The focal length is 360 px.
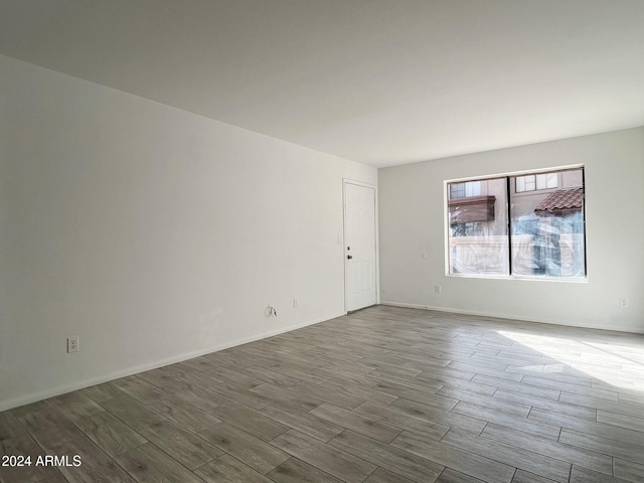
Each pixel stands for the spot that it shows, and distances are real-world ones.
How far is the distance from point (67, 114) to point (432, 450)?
3.65m

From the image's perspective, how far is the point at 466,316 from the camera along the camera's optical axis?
18.6 ft

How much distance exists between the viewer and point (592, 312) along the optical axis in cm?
486

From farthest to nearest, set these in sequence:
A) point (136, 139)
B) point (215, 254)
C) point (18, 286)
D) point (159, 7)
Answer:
point (215, 254) > point (136, 139) > point (18, 286) > point (159, 7)

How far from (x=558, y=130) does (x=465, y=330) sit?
2845mm

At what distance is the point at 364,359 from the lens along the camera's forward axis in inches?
144

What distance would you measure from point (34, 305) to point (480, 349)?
164 inches

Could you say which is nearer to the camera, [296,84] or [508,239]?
[296,84]

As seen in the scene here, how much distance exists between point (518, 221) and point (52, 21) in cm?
585

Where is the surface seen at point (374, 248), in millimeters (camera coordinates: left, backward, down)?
(-989, -6746, 122)

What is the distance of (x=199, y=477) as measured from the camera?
1840 millimetres

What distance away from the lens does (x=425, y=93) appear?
3.38 meters

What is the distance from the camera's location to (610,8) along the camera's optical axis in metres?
2.20

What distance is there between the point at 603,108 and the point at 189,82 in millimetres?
4209

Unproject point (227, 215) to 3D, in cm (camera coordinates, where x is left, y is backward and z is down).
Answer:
(110, -420, -30)

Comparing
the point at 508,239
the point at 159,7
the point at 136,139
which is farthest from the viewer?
the point at 508,239

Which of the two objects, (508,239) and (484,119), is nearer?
(484,119)

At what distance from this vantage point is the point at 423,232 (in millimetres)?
6328

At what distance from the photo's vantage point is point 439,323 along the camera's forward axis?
17.0ft

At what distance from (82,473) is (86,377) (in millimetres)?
1334

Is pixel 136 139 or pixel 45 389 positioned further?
pixel 136 139

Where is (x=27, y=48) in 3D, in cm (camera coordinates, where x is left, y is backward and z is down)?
(210, -257, -137)

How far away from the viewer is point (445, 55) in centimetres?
272
